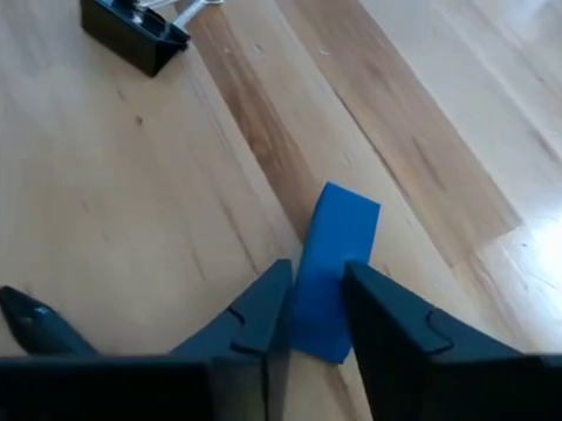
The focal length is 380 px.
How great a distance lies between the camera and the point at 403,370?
6.8 cm

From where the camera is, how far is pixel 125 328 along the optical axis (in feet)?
0.249

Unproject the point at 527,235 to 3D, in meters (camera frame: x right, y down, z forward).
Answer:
(0.083, 0.008, 0.125)

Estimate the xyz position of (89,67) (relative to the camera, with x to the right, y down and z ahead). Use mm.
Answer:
(-50, -38, 100)

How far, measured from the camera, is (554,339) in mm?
112

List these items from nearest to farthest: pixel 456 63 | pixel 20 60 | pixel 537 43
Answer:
pixel 20 60
pixel 456 63
pixel 537 43

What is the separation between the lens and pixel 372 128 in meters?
0.123

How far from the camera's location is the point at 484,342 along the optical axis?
0.062 meters

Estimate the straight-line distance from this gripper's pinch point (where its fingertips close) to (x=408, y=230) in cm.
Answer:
2.8

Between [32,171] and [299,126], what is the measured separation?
0.229 ft

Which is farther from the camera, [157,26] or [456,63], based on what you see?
[456,63]

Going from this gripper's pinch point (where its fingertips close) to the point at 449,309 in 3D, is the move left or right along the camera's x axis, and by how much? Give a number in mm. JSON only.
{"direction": "right", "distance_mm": 34}

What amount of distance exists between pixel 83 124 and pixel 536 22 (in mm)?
202

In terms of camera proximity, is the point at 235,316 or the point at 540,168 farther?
the point at 540,168

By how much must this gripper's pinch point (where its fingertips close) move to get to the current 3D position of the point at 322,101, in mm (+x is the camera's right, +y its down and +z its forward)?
(0, -54, 13)

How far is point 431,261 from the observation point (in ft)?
0.358

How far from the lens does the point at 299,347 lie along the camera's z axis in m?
0.082

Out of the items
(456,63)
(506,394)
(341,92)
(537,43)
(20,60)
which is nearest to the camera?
(506,394)

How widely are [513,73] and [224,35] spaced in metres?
0.121

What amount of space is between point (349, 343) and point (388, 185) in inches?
2.03

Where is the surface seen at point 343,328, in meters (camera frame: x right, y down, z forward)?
(0.014, 0.026, 0.085)

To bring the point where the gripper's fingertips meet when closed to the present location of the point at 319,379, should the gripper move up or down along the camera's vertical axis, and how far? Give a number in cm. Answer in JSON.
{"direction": "down", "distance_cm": 1.8}

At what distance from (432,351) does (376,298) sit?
0.021 meters

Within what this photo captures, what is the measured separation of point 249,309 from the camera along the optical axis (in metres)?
0.074

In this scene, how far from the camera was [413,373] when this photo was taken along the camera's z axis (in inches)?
2.51

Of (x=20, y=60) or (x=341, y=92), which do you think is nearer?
(x=20, y=60)
